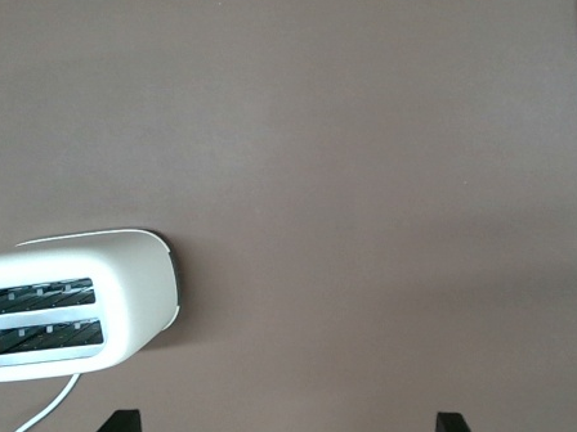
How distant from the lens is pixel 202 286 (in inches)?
25.65

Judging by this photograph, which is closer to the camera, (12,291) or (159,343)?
(12,291)

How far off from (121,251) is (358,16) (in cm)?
38.7

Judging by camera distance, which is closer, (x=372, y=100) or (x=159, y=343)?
(x=372, y=100)

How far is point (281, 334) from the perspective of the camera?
25.50 inches

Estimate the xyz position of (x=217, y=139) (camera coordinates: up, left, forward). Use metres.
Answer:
(0.094, 0.088, 0.635)

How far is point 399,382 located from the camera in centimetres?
63.9

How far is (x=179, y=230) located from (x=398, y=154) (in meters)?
0.29

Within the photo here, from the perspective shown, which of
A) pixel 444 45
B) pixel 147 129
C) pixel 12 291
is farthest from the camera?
pixel 147 129

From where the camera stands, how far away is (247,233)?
641mm

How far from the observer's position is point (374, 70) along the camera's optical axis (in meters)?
0.61

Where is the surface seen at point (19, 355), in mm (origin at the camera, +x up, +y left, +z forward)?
(-145, 277, 522)

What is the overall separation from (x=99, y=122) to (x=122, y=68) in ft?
0.24

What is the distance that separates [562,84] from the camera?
59.3cm

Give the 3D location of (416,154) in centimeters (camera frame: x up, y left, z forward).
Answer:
(7.5, -15.9, 61.5)

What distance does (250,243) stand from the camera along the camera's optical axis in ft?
2.11

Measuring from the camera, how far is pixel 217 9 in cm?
62.3

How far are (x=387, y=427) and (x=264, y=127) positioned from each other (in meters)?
0.42

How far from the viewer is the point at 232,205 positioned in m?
0.64

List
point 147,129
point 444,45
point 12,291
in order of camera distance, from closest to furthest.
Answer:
point 12,291 → point 444,45 → point 147,129

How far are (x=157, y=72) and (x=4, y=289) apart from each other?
1.001 ft

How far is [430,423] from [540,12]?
0.54 meters

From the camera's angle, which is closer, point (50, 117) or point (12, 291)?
point (12, 291)
